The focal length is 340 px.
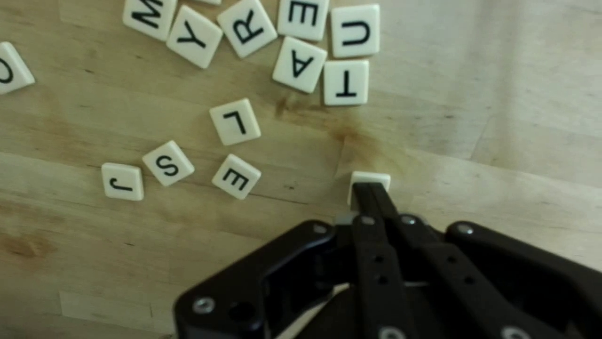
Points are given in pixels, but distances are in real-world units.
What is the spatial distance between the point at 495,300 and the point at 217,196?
13.6cm

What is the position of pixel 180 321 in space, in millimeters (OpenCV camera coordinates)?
(-28, 35, 79)

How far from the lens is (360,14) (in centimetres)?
13.6

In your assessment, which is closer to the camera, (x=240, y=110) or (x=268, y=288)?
(x=268, y=288)

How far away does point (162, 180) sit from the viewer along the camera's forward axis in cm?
17.3

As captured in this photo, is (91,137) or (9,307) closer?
(91,137)

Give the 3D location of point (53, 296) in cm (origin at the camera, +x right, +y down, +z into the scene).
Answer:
(-16.0, 8.0, 22.1)

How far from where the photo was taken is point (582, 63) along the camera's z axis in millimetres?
143

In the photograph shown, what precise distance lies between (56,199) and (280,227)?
0.122 meters

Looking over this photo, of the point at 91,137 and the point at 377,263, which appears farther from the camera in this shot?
the point at 91,137

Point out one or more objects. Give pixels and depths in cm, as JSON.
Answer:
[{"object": "single tile", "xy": [370, 177], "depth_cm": 16.8}]

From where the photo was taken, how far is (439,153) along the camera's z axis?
16.4cm

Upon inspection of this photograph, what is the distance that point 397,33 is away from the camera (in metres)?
0.141

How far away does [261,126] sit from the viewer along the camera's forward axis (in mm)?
163

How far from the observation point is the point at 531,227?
0.180m

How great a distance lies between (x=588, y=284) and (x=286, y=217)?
126 mm

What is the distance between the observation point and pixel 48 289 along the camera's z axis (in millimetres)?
219

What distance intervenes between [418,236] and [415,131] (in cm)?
6.0
